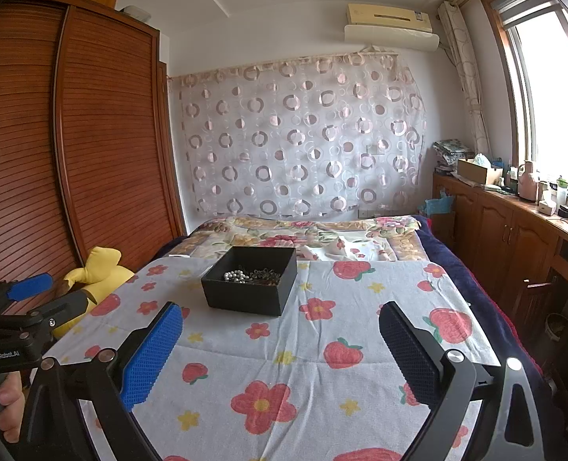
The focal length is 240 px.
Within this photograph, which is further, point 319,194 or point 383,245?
point 319,194

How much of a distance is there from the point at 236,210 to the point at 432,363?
2324 mm

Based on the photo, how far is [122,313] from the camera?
1.159ft

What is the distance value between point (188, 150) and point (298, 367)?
2.328 m

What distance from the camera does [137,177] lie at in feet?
3.483

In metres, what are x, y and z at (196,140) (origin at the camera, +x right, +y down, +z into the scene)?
(-0.838, -0.865, 2.117)

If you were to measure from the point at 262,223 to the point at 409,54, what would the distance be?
2.038 m

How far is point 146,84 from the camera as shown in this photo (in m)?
1.025

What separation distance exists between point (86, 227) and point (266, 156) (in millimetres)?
1634

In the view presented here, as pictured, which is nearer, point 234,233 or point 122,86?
point 122,86

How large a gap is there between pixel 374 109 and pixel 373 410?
2.148m

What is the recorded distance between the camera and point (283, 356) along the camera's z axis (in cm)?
27.1

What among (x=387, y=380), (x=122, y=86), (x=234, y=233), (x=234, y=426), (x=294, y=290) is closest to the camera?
(x=234, y=426)

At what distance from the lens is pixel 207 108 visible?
199.5 cm

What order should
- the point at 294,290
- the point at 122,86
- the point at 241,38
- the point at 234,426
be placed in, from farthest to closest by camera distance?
the point at 241,38 > the point at 122,86 > the point at 294,290 > the point at 234,426

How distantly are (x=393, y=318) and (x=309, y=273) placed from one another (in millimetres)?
365

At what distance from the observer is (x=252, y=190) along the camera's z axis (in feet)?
7.293

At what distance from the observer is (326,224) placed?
145.8cm

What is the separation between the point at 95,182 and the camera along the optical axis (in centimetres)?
78.6

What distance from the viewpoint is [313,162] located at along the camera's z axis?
6.772ft

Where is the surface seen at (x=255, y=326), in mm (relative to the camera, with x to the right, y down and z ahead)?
(-41, 138, 328)

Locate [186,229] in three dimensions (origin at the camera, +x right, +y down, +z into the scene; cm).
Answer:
(-103.9, -1.0, 244.9)

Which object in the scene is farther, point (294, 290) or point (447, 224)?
point (447, 224)
